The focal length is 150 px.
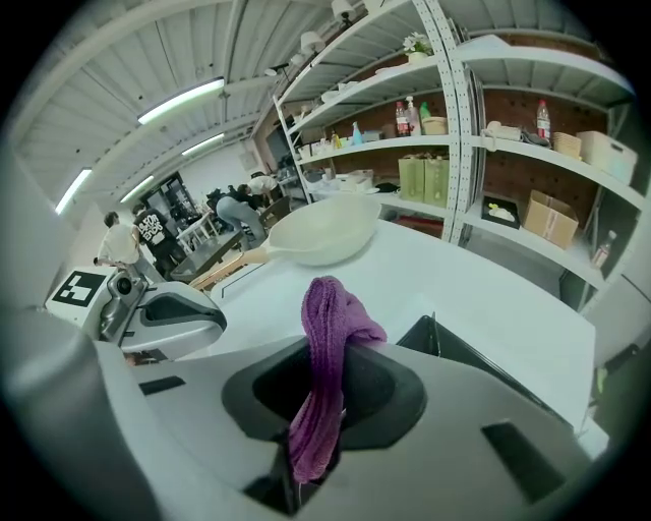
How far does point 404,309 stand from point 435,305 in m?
0.06

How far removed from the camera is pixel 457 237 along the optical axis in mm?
788

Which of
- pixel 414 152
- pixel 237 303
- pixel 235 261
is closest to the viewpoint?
pixel 235 261

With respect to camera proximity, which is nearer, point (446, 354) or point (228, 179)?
point (446, 354)

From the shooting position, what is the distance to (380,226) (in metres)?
0.46

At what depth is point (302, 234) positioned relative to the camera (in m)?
0.49

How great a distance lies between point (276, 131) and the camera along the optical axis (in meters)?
2.19

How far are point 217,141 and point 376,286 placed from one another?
6345mm

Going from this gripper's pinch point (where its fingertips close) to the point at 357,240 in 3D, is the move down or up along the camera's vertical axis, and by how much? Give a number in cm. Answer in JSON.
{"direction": "up", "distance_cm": 9.6}

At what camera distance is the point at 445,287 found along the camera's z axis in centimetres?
24.3

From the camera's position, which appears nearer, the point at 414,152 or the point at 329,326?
the point at 329,326

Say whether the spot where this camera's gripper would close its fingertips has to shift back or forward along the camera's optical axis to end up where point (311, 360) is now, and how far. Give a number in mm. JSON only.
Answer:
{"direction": "back", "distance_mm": 20}

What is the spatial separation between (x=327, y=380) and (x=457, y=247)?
15.62 inches

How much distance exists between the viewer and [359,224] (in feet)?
1.52

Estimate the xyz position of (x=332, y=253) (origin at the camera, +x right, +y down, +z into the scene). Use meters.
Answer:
(0.013, -0.015, 0.316)

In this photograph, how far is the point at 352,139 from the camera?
111.4 centimetres

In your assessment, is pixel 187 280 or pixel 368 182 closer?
pixel 187 280

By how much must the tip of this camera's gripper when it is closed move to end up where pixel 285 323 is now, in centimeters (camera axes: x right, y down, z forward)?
(-7.2, 6.9, 17.9)

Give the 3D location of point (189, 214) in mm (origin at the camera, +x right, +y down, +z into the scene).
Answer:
(-3739, -1288, 3332)

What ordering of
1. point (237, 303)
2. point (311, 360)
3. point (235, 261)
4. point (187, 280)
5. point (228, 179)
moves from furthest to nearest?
point (228, 179) → point (187, 280) → point (237, 303) → point (235, 261) → point (311, 360)

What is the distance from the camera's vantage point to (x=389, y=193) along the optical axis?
1.17 meters

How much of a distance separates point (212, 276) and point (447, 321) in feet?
1.47

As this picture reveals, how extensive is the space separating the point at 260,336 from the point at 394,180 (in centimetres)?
182.0

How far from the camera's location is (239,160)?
4.54 metres

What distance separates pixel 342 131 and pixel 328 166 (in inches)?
24.87

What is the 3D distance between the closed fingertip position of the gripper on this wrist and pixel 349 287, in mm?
214

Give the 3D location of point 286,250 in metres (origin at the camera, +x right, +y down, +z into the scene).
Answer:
(-0.081, -0.021, 0.312)
